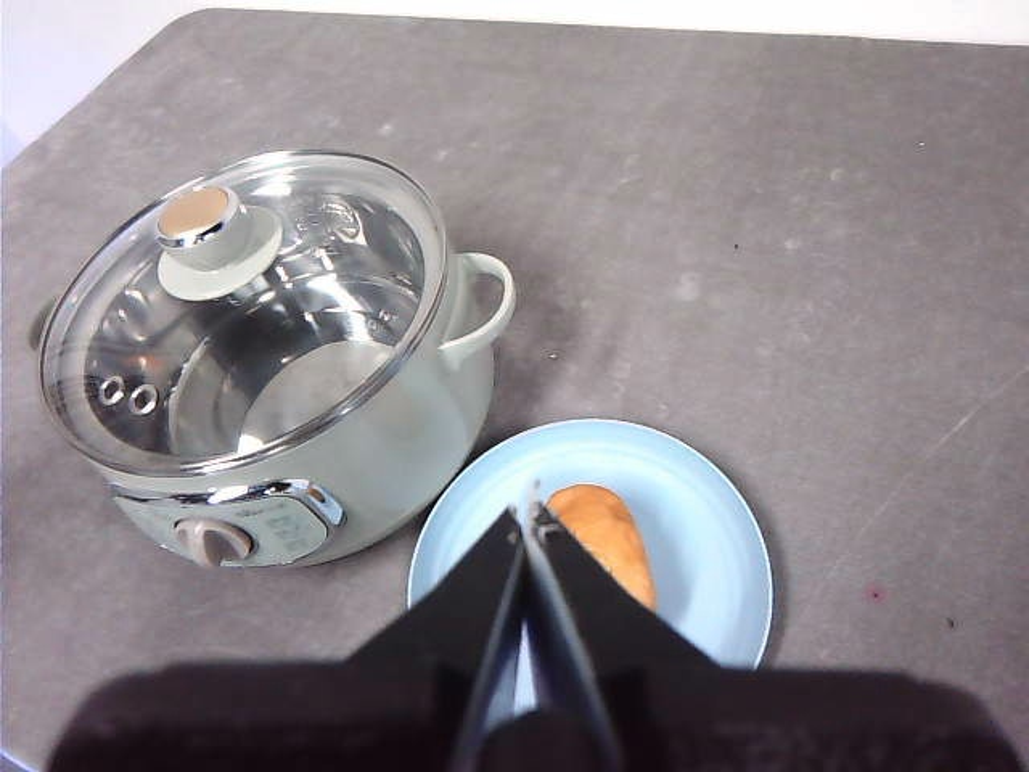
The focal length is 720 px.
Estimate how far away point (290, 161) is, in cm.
47.1
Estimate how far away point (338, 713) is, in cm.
5.3
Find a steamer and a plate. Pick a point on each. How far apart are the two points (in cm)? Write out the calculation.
Steamer: at (426, 428), depth ≈ 41.2 cm
Plate: at (708, 546), depth ≈ 42.3 cm
Difference in the image plane ≈ 17.7 cm
Depth difference = 42.3 - 41.2 = 1.1 cm
Total distance = √(difference in the image plane² + depth difference²) = √(17.7² + 1.1²) = 17.7 cm
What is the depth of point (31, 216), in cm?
75.2
